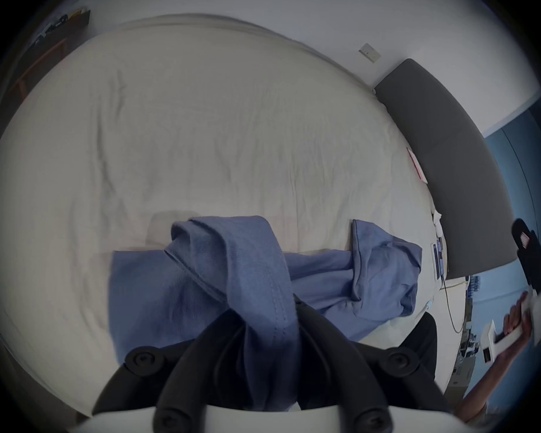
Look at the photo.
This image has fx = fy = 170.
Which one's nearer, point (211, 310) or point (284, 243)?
Point (211, 310)
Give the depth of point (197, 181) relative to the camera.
~16.9 cm
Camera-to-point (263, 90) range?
~28.1 cm
